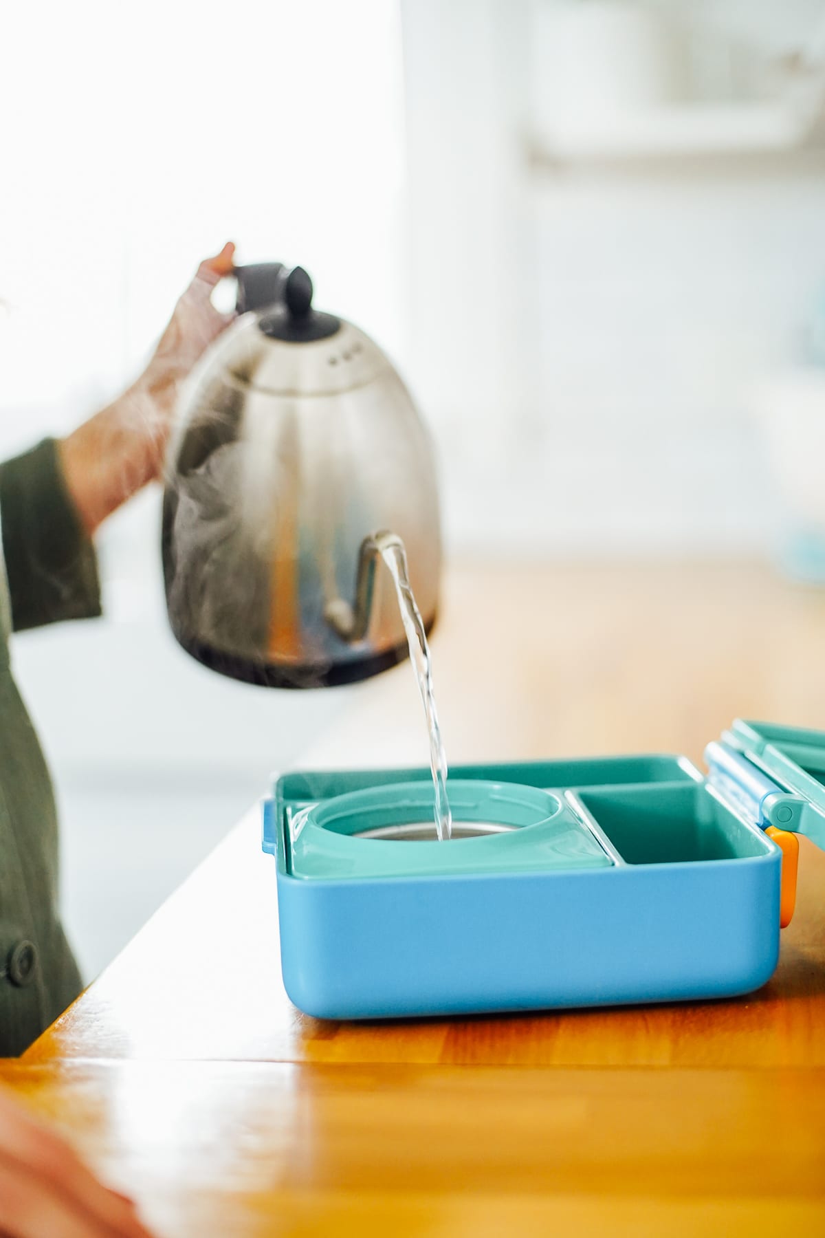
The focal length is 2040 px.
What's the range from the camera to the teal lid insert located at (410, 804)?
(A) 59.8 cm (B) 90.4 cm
B
